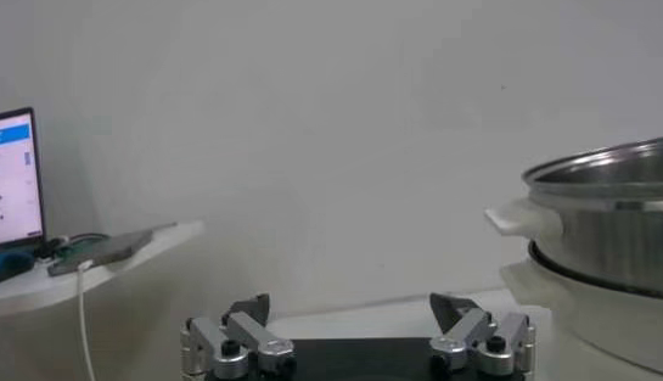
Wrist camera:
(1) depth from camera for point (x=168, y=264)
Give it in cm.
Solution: 76.7
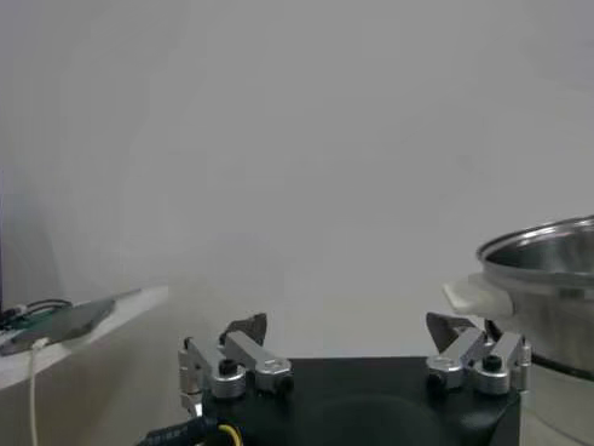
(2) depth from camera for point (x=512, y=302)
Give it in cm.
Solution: 30.1
